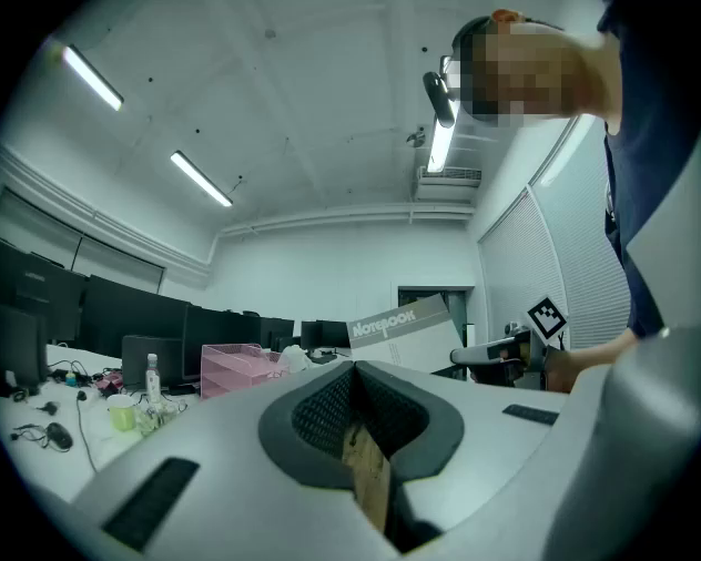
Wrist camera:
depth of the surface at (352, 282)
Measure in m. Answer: 2.621
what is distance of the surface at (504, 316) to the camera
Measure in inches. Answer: 61.2
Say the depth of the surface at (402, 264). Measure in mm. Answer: 2552
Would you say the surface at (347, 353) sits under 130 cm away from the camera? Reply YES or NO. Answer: NO
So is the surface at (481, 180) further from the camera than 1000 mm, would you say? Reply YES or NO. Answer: YES
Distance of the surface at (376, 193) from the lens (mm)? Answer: 2804
